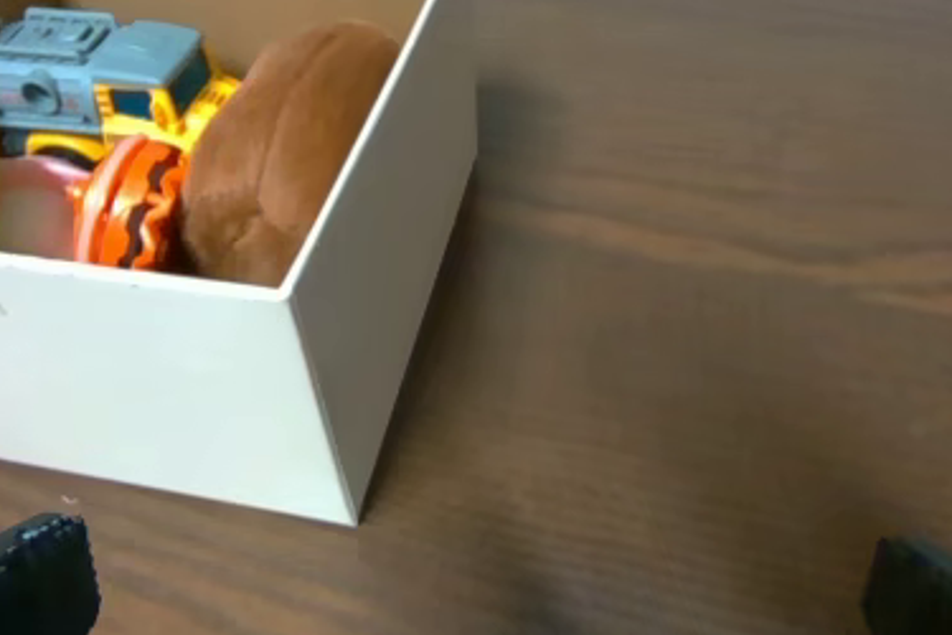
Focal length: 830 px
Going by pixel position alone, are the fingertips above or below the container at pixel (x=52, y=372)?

below

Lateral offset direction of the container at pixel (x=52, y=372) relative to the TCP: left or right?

left

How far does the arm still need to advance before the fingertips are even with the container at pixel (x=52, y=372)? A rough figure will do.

11 cm

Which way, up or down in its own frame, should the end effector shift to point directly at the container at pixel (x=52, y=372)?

down

